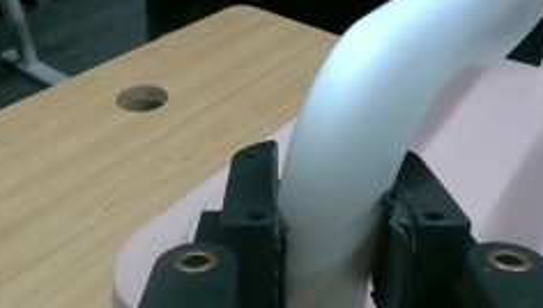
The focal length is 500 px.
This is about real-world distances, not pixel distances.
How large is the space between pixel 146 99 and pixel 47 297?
9.43 inches

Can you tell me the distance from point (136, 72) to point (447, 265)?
50.4cm

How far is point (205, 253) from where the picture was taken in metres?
0.08

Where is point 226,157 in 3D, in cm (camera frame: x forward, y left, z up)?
(43.0, 3.8, -0.4)

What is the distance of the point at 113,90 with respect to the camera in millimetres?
511

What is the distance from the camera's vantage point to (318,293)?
9.6cm

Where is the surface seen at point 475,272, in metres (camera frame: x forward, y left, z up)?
(0.072, -0.031, -0.018)

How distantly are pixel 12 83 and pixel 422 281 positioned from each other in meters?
1.96

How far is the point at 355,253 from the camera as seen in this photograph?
94 millimetres

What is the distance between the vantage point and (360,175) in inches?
3.50

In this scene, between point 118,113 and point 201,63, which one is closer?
point 118,113

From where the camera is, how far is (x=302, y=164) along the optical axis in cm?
8.9

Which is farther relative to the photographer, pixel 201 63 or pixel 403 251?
pixel 201 63

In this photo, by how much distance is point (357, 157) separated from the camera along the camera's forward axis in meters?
0.09

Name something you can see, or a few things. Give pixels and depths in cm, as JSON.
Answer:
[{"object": "white handle", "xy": [399, 70], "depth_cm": 9.1}]

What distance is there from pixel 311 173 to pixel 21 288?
29.4cm

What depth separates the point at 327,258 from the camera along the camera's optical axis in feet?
0.30

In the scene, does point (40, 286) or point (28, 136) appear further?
point (28, 136)
